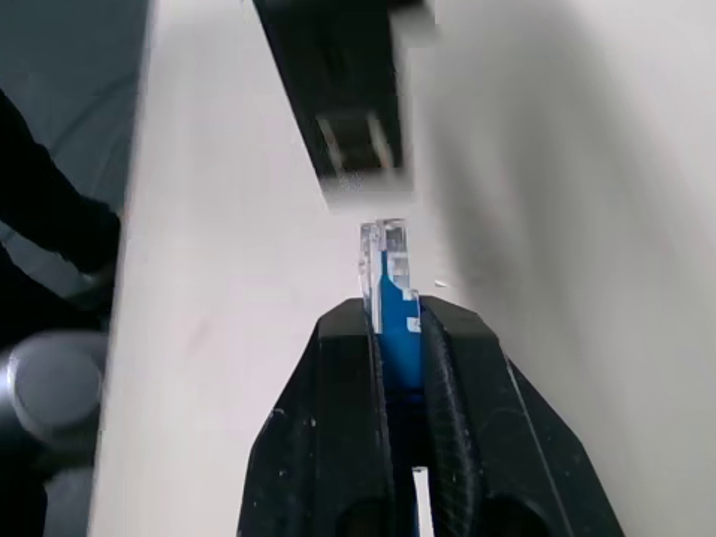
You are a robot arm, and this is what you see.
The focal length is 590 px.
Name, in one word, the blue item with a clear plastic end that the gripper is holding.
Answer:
Cable
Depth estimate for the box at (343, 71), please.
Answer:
Close to 10.1 centimetres.
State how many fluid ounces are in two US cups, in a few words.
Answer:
16 US fluid ounces
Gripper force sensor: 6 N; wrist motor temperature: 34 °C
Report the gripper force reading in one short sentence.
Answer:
The gripper force sensor reads 6 N.
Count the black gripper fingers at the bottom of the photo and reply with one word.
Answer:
Two
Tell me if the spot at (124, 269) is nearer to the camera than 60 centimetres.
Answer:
Yes
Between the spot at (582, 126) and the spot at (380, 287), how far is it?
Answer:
About 17.4 centimetres, straight-line.
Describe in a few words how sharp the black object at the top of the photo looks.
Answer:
Blurry and out of focus
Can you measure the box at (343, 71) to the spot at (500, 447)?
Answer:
Just about 6.7 centimetres.
